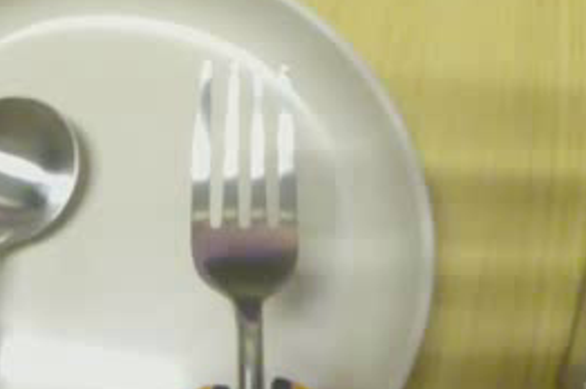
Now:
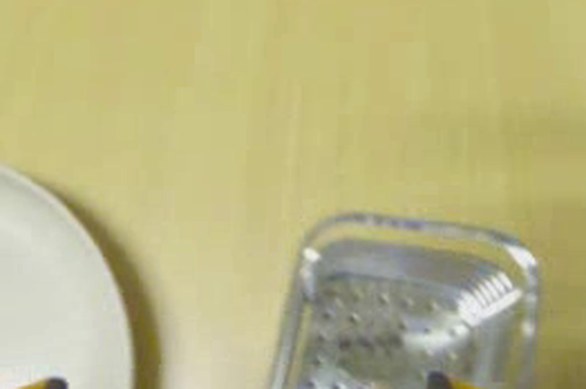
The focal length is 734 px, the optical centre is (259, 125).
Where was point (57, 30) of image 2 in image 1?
out of view
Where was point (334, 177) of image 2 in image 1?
out of view
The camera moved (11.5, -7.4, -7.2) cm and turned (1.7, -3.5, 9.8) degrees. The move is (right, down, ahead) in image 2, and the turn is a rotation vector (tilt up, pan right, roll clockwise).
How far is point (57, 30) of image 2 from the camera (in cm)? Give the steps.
Same point in image 1: out of view, so can't triangulate
Depth ≈ 39.8 cm
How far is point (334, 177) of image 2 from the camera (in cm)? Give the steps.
Same point in image 1: out of view, so can't triangulate
Depth ≈ 34.0 cm
